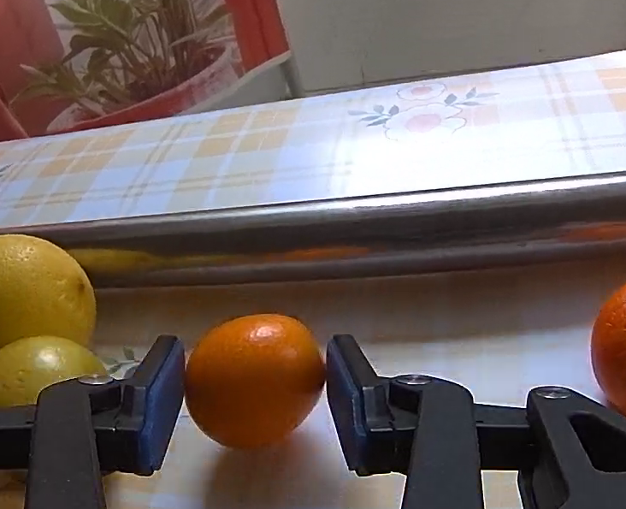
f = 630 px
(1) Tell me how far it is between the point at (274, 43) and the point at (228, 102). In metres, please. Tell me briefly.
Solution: Just about 0.135 m.
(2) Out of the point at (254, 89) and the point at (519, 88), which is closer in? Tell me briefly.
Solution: The point at (519, 88), I think.
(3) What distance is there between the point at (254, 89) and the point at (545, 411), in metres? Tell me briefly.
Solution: Close to 1.104 m.
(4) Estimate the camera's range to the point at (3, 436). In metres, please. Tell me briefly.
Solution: The point at (3, 436) sits about 0.087 m away.
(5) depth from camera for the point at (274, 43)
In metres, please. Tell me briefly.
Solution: It's about 1.099 m away.
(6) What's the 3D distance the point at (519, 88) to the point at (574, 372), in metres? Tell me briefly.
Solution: It's about 0.183 m.
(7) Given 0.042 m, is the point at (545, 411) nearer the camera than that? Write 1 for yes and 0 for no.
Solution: 0
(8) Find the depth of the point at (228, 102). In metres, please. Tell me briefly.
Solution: About 1.108 m.
